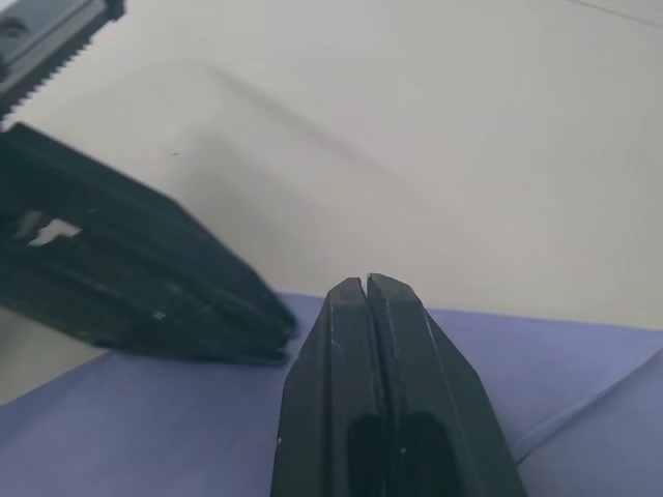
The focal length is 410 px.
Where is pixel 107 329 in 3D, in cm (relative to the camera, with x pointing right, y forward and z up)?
(-4.3, 7.8, -1.6)

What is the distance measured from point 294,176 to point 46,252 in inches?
3.17

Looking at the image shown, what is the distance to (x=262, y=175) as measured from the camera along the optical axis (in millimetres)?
144

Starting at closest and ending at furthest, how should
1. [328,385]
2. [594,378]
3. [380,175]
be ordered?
1. [328,385]
2. [594,378]
3. [380,175]

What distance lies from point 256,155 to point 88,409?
9.7cm

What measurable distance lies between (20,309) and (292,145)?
0.10 meters

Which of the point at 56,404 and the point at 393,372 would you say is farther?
the point at 56,404

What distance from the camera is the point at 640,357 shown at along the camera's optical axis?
0.09m

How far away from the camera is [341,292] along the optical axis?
0.273 feet

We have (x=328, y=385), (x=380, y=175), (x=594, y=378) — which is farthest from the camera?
(x=380, y=175)

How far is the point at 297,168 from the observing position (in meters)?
0.14

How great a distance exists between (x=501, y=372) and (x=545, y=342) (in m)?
0.01

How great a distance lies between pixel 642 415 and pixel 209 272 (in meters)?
0.09

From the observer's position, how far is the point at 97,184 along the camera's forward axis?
87mm

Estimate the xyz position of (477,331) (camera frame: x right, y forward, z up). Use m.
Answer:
(0.034, 0.094, -0.020)

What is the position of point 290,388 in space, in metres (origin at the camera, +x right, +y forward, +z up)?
(-0.007, 0.066, -0.023)

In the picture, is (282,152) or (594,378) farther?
(282,152)

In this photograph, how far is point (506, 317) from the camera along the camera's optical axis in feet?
0.32

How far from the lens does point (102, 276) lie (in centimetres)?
8.1

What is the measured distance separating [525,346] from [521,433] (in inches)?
0.77

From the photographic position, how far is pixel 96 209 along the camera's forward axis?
8.5 centimetres

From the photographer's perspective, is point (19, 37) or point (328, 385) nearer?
point (328, 385)

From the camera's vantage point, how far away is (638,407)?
0.253 ft
